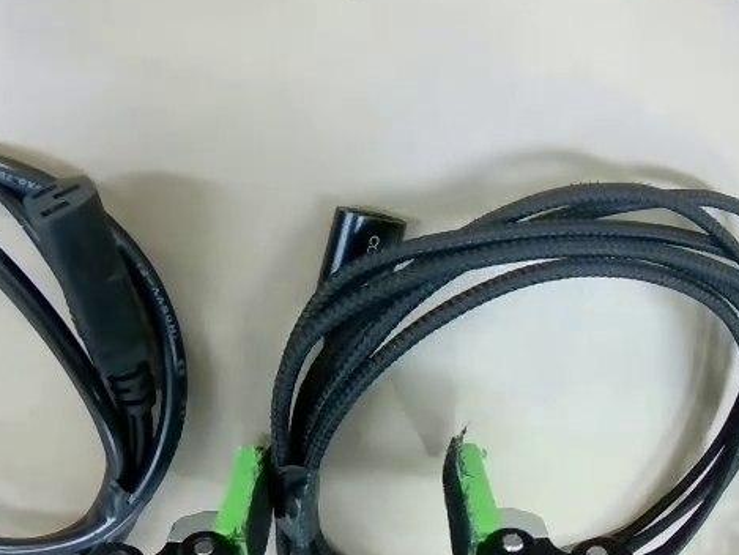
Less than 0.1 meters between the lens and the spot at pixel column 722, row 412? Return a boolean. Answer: False
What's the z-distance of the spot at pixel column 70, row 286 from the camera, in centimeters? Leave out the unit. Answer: 11.4
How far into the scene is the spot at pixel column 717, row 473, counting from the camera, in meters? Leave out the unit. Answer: 0.161
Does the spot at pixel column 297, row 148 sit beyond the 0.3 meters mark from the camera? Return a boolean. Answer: False
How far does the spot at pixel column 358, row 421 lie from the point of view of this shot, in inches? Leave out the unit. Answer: 6.2
